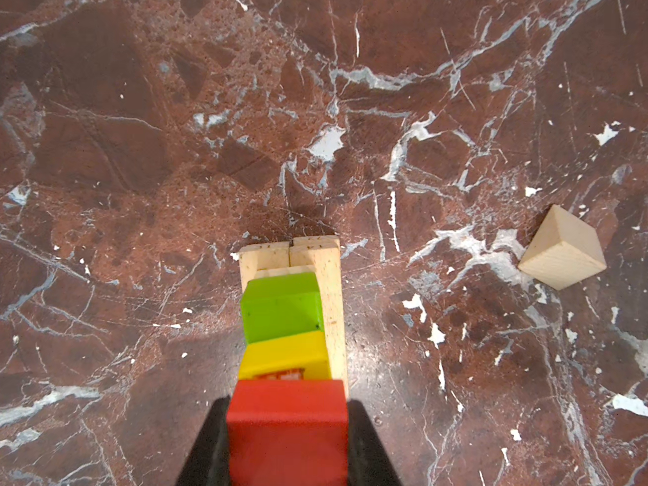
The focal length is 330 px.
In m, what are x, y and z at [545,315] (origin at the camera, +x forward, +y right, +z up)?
(0.214, 0.132, -0.040)

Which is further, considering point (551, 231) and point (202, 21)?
point (551, 231)

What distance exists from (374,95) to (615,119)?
0.450ft

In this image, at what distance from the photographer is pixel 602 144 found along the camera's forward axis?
0.200 meters

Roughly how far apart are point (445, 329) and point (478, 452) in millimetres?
82

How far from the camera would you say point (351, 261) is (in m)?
0.197

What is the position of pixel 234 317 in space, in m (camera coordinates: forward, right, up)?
(0.196, -0.053, -0.041)

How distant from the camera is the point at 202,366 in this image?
0.199 m

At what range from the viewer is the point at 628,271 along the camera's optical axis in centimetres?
21.5

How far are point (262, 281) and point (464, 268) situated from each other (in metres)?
0.127

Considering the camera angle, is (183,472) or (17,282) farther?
(17,282)

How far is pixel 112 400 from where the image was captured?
19.7cm

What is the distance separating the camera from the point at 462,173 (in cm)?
19.5

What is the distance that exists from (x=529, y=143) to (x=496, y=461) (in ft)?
0.608

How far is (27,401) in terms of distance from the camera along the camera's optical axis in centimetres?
19.2

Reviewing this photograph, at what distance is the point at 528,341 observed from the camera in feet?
0.708

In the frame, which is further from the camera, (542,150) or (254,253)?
(542,150)

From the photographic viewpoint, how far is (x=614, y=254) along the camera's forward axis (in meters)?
0.212

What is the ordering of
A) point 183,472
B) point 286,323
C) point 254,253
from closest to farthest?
point 183,472 < point 286,323 < point 254,253

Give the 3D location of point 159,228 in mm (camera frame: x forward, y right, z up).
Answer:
(183, -94, 8)

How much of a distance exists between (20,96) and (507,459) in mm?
351

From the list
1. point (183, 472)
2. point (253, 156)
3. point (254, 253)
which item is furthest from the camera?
point (253, 156)

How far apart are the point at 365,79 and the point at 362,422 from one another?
0.519ft
